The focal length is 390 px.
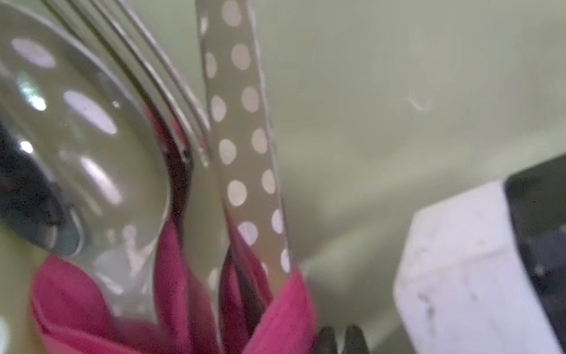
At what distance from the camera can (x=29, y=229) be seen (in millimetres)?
105

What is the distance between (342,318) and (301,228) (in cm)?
3.2

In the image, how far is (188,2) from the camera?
103 mm

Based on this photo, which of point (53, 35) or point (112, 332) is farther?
point (112, 332)

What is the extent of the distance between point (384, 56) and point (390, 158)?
29mm

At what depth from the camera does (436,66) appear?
0.11 metres

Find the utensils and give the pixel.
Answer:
(107,121)

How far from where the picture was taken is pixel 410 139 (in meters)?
0.12

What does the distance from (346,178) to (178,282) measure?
2.08 inches

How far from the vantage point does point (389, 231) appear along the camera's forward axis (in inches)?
4.90

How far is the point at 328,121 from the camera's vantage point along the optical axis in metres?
0.11

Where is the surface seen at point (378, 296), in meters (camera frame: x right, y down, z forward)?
(0.032, 0.036, 0.131)

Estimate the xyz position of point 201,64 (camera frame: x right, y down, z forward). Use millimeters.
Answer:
(-20, -28, 104)

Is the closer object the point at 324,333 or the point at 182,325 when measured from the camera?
the point at 324,333

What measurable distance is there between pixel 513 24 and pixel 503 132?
0.03 meters

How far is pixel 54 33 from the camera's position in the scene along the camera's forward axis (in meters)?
0.10

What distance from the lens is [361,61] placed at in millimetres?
110
